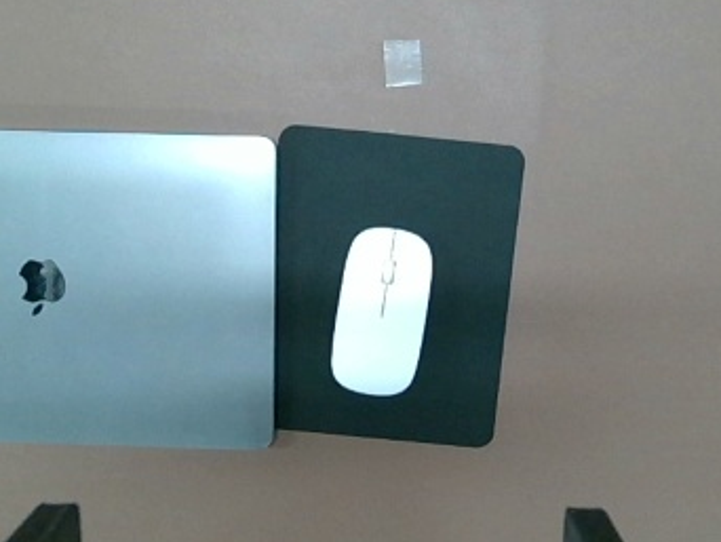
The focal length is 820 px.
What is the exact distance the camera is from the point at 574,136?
53.0 cm

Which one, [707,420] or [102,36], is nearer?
[102,36]

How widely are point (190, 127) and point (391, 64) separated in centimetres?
13.7

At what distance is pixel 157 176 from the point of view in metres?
0.527

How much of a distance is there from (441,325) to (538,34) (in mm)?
201

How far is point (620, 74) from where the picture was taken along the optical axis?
522 mm

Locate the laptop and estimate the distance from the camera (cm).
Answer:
(49, 289), 54.0 cm

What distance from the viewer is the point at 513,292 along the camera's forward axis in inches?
21.57

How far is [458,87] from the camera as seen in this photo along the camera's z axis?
526 millimetres

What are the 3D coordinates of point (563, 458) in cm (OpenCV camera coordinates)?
(14.0, 12.8, 56.7)

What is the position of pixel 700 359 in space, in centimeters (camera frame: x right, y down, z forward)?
(23.1, 6.0, 55.3)

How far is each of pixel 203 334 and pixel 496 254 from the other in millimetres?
200

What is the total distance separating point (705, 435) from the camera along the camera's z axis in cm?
56.2

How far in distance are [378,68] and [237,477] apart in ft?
0.963

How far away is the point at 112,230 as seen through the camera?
1.747ft

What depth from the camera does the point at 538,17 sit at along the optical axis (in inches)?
20.35

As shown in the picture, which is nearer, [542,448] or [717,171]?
[717,171]
